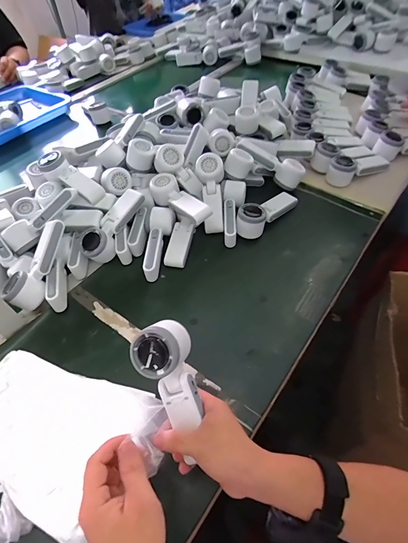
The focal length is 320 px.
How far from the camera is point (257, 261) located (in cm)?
65.4

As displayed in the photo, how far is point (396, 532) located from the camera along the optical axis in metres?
0.33

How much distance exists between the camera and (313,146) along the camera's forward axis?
765 millimetres

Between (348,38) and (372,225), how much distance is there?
83.8 cm

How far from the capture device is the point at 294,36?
114.6 cm

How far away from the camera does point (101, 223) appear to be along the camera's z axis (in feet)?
2.09

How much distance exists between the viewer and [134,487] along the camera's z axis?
0.976 ft

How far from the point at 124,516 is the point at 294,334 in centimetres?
35.8

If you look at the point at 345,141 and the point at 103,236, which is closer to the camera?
the point at 103,236

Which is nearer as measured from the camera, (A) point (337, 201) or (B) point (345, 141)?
(A) point (337, 201)

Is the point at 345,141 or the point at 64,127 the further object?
the point at 64,127

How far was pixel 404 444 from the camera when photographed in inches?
23.65

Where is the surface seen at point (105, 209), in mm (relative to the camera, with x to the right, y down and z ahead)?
(-200, -125, 650)

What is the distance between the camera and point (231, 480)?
330 mm

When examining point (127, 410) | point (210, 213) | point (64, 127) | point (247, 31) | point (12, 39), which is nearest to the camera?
point (127, 410)

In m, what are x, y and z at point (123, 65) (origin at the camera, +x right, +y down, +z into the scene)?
(-0.333, -0.847, 1.317)

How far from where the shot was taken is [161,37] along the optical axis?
4.630 feet

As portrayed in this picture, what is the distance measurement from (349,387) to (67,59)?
151.0 centimetres

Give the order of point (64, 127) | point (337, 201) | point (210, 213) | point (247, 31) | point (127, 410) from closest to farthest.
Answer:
point (127, 410) → point (210, 213) → point (337, 201) → point (64, 127) → point (247, 31)

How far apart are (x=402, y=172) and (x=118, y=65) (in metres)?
1.16

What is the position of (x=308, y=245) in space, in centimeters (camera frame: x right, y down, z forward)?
(21.8, -5.5, 66.9)

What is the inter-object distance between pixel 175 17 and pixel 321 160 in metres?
1.57

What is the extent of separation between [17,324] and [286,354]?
45.3 cm
